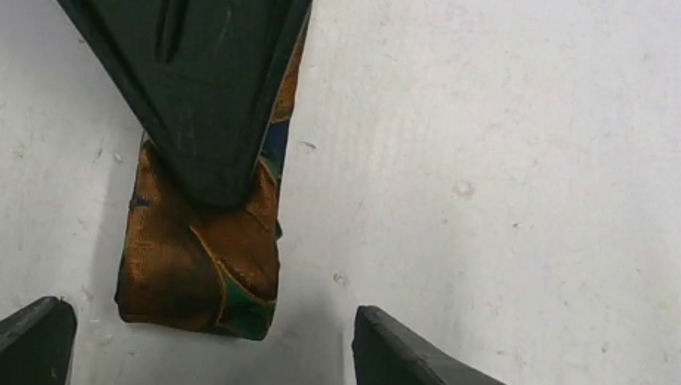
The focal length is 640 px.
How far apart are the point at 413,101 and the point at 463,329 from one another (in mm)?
68

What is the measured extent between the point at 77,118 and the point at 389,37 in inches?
3.79

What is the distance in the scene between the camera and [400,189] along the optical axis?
184mm

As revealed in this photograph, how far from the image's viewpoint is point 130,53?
0.117 m

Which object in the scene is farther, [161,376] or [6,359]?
[161,376]

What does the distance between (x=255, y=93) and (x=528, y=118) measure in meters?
0.108

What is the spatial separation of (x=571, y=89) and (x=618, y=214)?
0.137 feet

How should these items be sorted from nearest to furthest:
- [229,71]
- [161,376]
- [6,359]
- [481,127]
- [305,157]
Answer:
[6,359] → [229,71] → [161,376] → [305,157] → [481,127]

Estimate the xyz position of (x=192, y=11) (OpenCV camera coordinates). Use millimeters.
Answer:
(-27, -33, 116)

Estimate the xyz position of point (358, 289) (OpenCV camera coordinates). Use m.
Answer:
(0.004, 0.026, 0.169)

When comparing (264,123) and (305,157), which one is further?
(305,157)

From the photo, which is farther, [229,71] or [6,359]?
[229,71]

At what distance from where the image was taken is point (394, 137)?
190 millimetres

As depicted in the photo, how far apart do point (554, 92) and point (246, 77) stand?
12.2 cm

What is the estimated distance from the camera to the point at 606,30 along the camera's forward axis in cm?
23.0

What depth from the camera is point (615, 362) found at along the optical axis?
186 millimetres

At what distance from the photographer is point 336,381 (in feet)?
0.520

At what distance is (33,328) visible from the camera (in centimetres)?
11.2

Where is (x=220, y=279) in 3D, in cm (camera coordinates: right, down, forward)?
(-2.6, 1.8, 13.2)

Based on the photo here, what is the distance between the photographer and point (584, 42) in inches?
8.86

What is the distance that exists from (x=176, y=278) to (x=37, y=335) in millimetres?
30

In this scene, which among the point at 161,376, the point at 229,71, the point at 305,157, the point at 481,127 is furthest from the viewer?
the point at 481,127

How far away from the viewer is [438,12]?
0.211m
